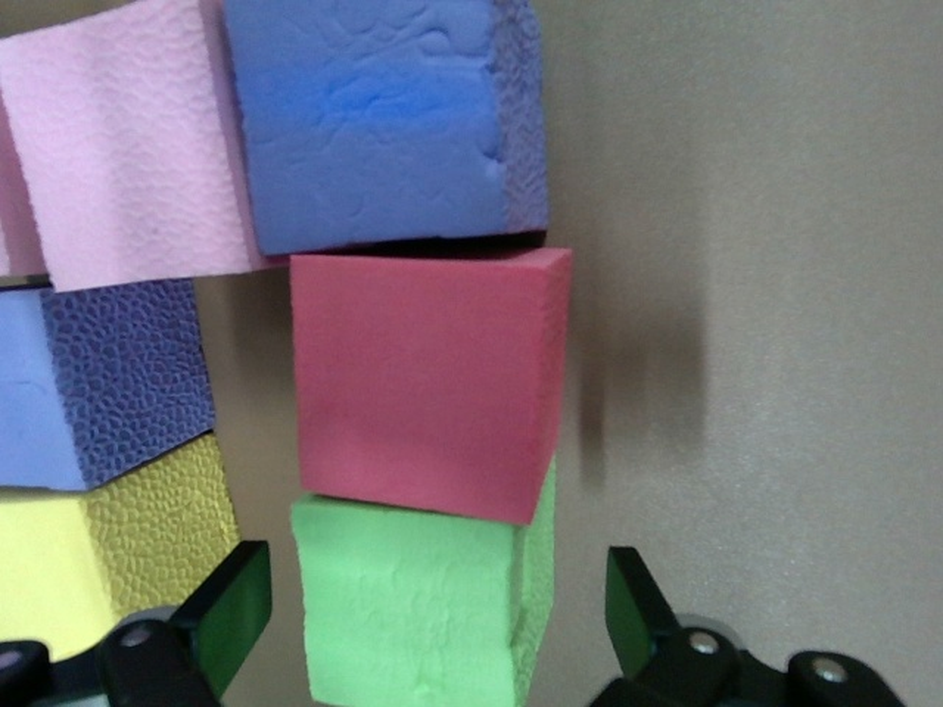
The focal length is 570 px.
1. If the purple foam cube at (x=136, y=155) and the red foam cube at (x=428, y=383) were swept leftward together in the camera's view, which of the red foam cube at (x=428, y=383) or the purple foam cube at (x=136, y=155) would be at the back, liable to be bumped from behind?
The red foam cube.
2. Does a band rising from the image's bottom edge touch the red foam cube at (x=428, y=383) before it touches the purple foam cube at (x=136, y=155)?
Yes.
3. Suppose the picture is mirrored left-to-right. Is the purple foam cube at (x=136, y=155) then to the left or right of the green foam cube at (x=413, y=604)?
Right.
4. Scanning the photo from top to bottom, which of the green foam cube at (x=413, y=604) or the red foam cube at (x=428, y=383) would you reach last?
The green foam cube.
